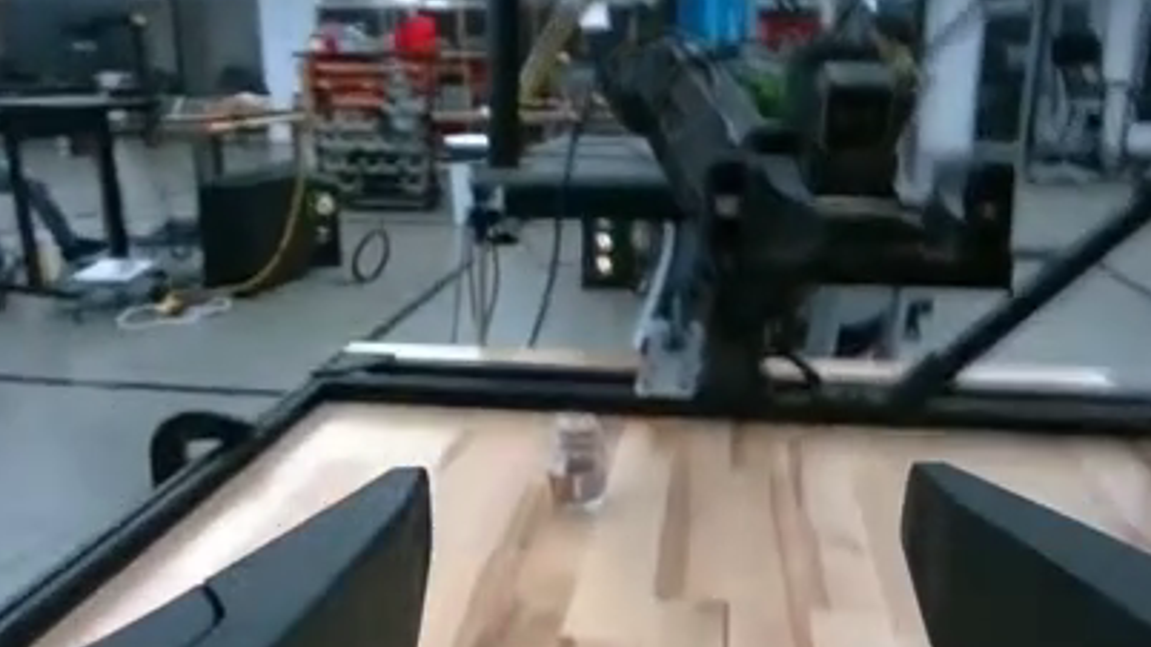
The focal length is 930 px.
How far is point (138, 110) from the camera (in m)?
4.437
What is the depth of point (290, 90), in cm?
513.4
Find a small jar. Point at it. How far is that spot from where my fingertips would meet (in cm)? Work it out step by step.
Where the fingertips would meet: at (673, 503), depth: about 11.0 cm
Small jar: at (574, 465), depth: about 63.0 cm
Ahead = object depth - fingertip depth = 63.0 - 11.0 = 52.0 cm
Right of the fingertips: about -1.9 cm
Down from the fingertips: about 6.5 cm
Straight-line distance = sqrt(ahead^2 + right^2 + down^2) = sqrt(52.0^2 + (-1.9)^2 + 6.5^2) = 52.4 cm
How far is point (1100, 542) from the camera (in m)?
0.084
